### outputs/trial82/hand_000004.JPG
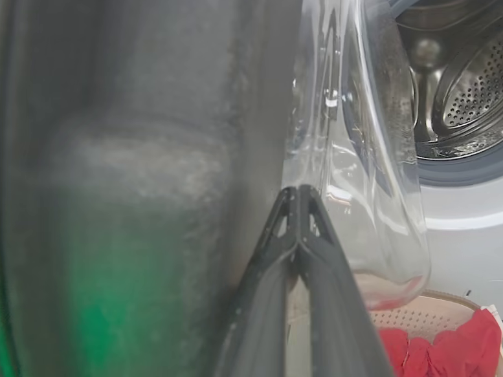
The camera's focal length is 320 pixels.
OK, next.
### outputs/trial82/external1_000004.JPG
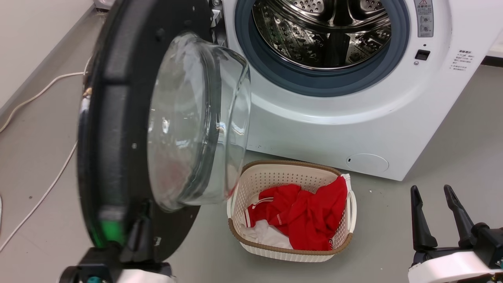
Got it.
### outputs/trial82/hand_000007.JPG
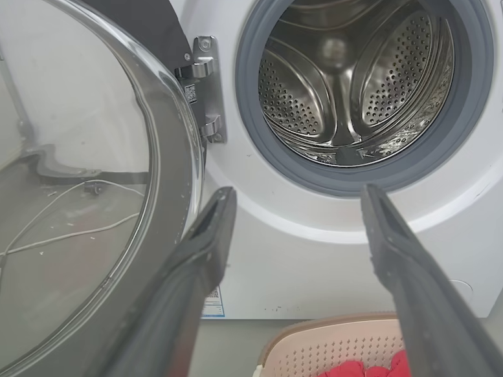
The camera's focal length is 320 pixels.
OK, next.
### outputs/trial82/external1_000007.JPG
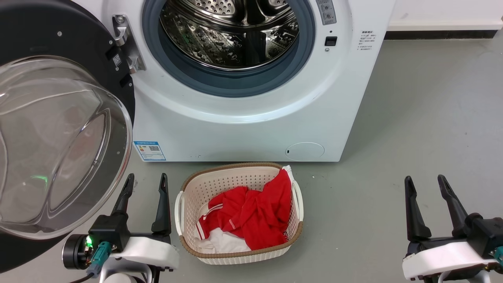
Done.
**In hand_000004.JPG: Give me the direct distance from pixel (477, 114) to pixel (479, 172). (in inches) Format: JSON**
{"value_in": 15.8}

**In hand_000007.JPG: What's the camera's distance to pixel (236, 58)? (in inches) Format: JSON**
{"value_in": 16.3}

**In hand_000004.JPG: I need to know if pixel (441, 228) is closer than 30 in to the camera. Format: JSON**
{"value": true}

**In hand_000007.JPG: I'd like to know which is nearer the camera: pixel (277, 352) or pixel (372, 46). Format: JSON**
{"value": "pixel (277, 352)"}

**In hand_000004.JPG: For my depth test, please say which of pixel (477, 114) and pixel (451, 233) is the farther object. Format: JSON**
{"value": "pixel (477, 114)"}

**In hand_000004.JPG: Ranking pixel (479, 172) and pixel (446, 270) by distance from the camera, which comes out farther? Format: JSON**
{"value": "pixel (446, 270)"}

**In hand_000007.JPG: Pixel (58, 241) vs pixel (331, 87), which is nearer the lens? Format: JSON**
{"value": "pixel (58, 241)"}

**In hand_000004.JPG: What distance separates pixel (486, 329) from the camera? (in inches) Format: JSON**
{"value_in": 17.8}

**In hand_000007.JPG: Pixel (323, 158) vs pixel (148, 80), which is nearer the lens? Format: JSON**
{"value": "pixel (148, 80)"}

